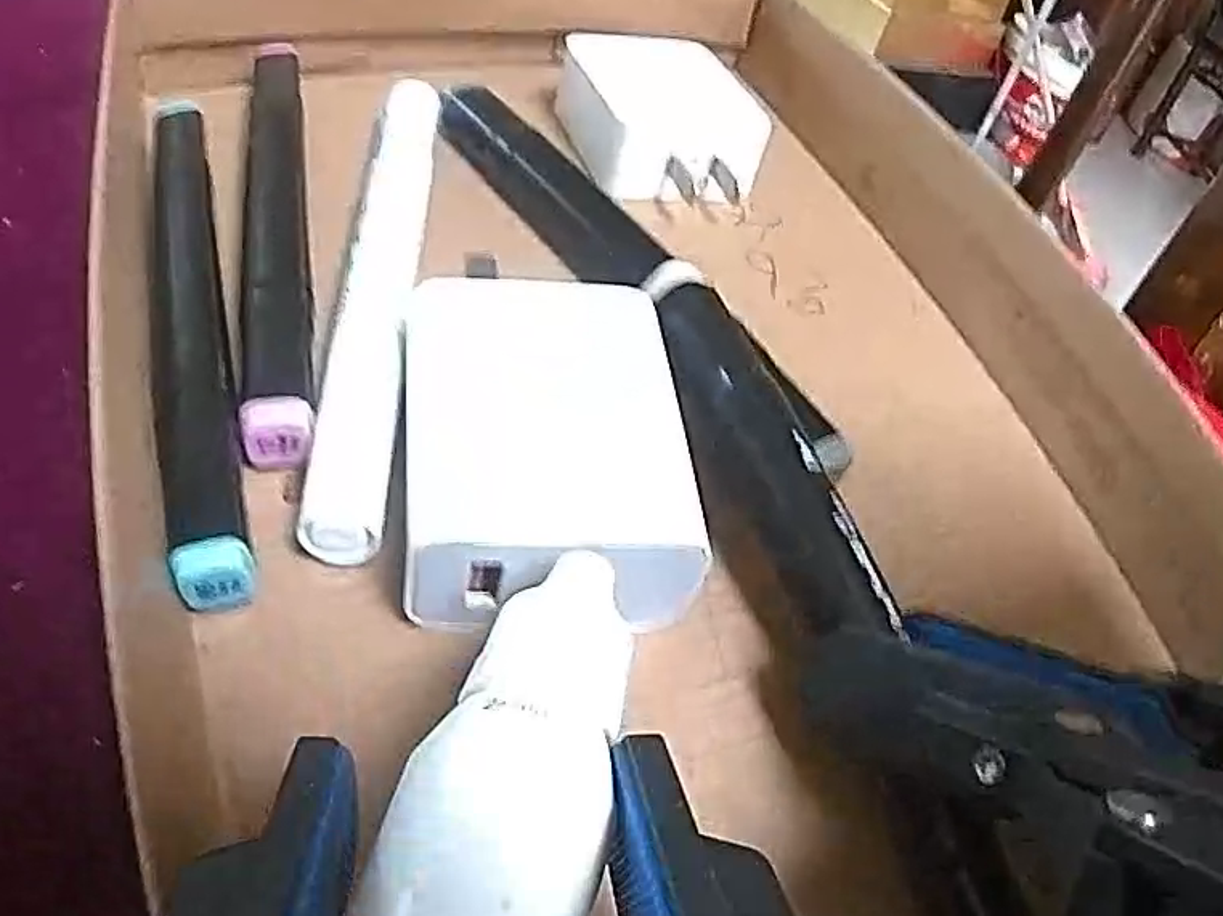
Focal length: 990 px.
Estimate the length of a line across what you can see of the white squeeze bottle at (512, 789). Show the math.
Physical span ≈ 2.4 cm
Edge pixels: (406, 759), (608, 817)
Span in pixels = √((608 − 406)² + (817 − 759)²) = 210 px
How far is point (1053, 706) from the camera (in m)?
0.11
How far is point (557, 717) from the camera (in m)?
0.12
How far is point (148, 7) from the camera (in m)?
0.24
